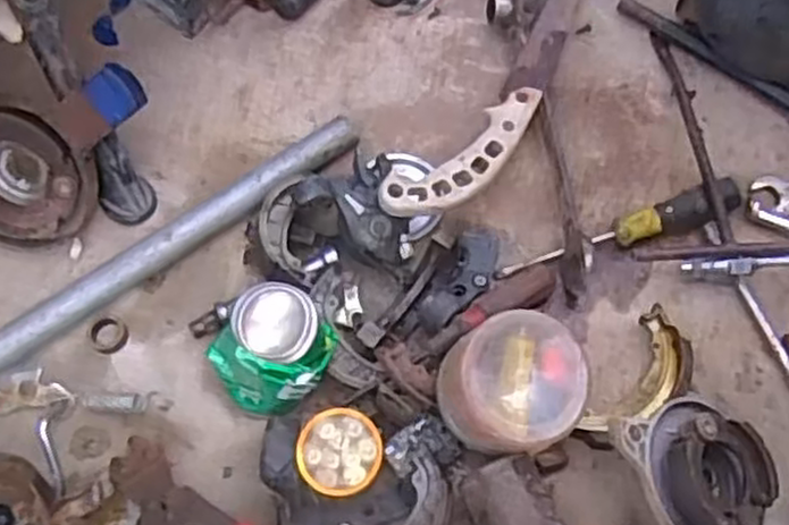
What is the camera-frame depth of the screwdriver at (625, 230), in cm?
64.1
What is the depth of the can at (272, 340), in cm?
57.3
